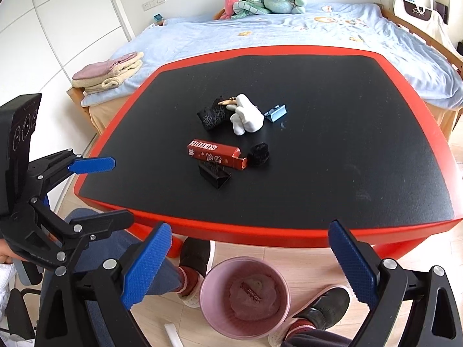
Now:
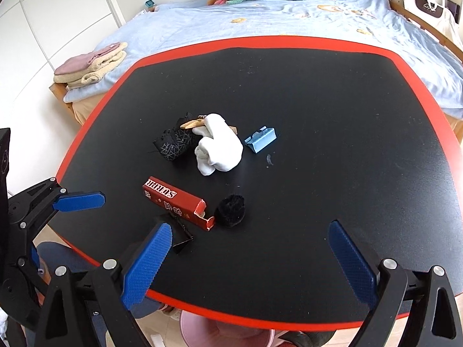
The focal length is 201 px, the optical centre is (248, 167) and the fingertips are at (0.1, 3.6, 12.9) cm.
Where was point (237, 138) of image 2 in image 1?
[259, 111]
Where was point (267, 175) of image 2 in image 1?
[282, 135]
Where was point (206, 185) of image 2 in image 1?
[238, 142]
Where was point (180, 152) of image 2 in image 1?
[216, 122]
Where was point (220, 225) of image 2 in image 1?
[250, 166]
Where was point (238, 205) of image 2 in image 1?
[265, 148]
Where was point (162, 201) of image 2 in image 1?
[205, 154]
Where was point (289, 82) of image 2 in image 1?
[293, 78]
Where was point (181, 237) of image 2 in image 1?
[222, 174]
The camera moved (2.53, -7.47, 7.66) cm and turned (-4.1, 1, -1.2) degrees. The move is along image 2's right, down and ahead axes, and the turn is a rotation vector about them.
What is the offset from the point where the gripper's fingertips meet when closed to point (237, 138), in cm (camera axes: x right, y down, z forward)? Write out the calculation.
Match in image 1: (259, 111)
Lens distortion: small
With the camera's turn undone = (259, 111) rotated by (4.1, -1, 1.2) degrees = (257, 95)
Disparity in y = 95 - 138 = -43 px
Pixels from centre = 95 - 167 = -72 px
Depth = (focal length * move down - pixels from centre * move ahead) / disparity = (201 * (-7.47) - (-72) * 7.66) / (-43) = (-1501.47 - (-551.52)) / (-43) = -949.95 / (-43) = 22.1 cm
Right of the camera = (x - centre x) * depth / focal length = (237 - 248) * 22.1 / 201 = -1.2 cm
Down from the camera = (y - centre y) * depth / focal length = (138 - 167) * 22.1 / 201 = -3.2 cm
Offset = (right, down, depth) - fingertips = (-1.2, -3.2, 22.1) - (0.1, 3.6, 12.9) = (-1.3, -6.8, 9.2) cm
Is that point where the fingertips would close? no
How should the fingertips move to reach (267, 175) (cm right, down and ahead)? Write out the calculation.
Match in image 1: (282, 135)
Lens distortion: small
With the camera's turn undone = (282, 135) rotated by (4.1, -1, 1.2) degrees = (280, 121)
Disparity in y = 121 - 175 = -54 px
Pixels from centre = 121 - 167 = -46 px
Depth = (focal length * move down - pixels from centre * move ahead) / disparity = (201 * (-7.47) - (-46) * 7.66) / (-54) = (-1501.47 - (-352.36)) / (-54) = -1149.11 / (-54) = 21.3 cm
Right of the camera = (x - centre x) * depth / focal length = (267 - 248) * 21.3 / 201 = 2.0 cm
Down from the camera = (y - centre y) * depth / focal length = (175 - 167) * 21.3 / 201 = 0.8 cm
Offset = (right, down, depth) - fingertips = (2.0, 0.8, 21.3) - (0.1, 3.6, 12.9) = (1.9, -2.8, 8.4) cm
Is that point where the fingertips would close? no
